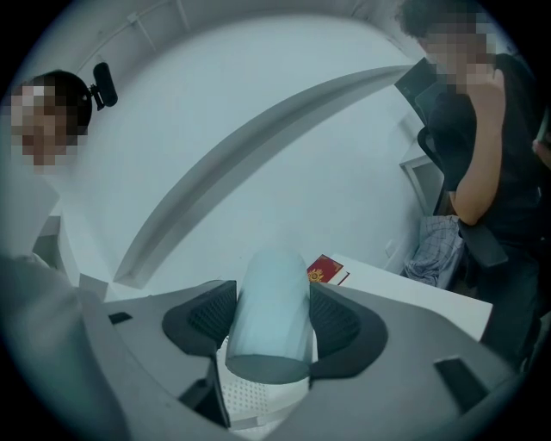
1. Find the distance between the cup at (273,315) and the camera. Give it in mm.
85mm, roughly.
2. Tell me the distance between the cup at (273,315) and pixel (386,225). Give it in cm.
approx 99.5cm
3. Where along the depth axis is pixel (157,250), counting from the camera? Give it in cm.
Around 64.1cm.
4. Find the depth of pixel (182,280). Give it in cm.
Around 65.2cm.
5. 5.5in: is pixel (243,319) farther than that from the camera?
No.
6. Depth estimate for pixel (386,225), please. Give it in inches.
Its depth is about 28.6in.
